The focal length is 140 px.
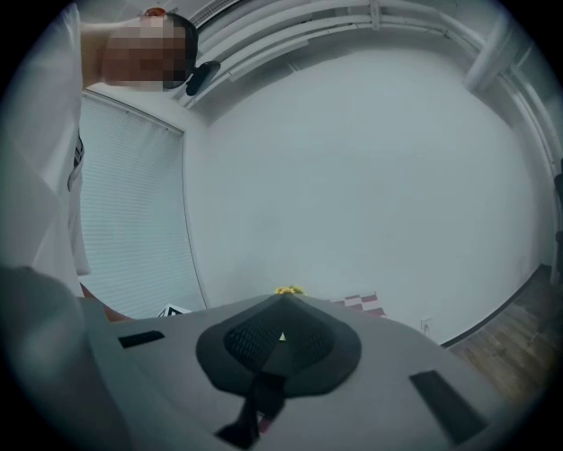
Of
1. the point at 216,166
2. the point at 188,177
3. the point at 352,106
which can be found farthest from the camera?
the point at 216,166

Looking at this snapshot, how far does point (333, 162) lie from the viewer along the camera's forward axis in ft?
2.488

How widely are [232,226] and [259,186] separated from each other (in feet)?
1.207

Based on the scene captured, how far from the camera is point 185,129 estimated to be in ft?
3.056

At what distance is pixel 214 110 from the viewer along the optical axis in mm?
1199

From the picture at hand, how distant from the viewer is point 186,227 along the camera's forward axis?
0.861 m

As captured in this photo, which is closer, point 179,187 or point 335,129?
point 335,129

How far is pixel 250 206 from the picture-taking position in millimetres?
961

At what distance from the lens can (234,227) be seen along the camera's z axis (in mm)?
1010

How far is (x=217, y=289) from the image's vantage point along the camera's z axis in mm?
1041

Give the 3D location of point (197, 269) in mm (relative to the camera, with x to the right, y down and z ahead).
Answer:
(-594, 312, 851)

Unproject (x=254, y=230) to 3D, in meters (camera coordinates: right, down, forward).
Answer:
(-0.193, 0.032, 0.946)

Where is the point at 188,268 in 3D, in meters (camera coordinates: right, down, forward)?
(-0.631, 0.293, 0.797)

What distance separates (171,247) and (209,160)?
2.869ft

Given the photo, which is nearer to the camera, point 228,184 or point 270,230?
point 270,230

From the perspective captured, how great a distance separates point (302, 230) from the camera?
32.37 inches

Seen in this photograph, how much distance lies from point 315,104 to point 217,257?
56.48 inches

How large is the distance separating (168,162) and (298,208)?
3.339 feet

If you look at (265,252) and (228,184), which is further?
(228,184)

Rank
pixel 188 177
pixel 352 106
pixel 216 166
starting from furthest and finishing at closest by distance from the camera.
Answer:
1. pixel 216 166
2. pixel 188 177
3. pixel 352 106

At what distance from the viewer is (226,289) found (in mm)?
1025

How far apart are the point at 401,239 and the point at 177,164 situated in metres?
1.613

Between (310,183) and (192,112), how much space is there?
4.748ft
